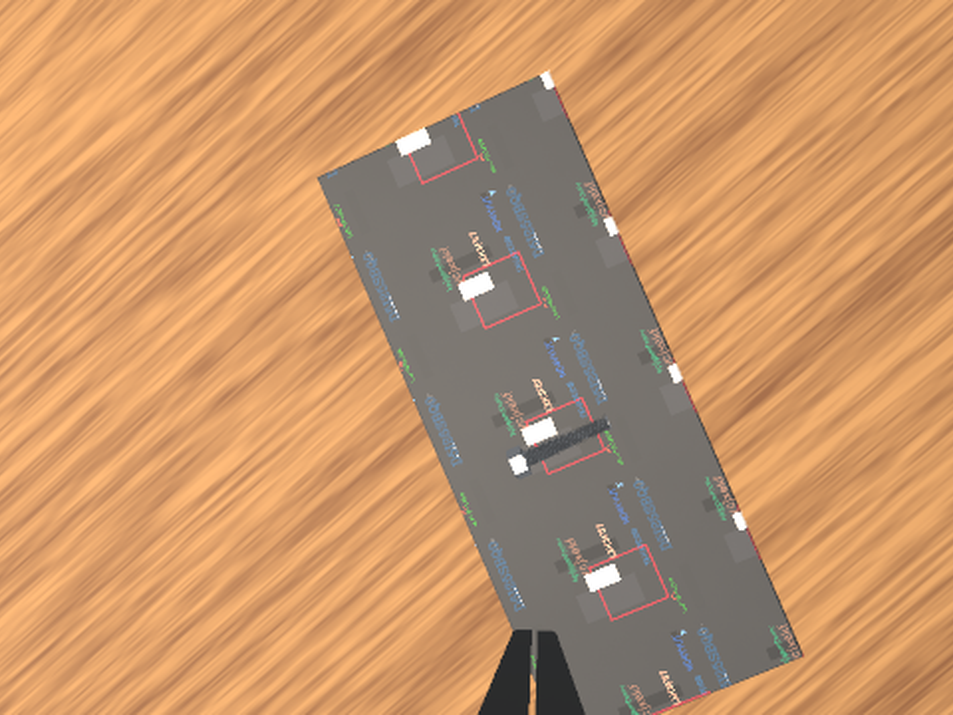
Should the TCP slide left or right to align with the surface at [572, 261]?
right
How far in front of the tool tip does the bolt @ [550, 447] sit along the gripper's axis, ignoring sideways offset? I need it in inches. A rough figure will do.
4
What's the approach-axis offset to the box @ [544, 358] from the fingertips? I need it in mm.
111
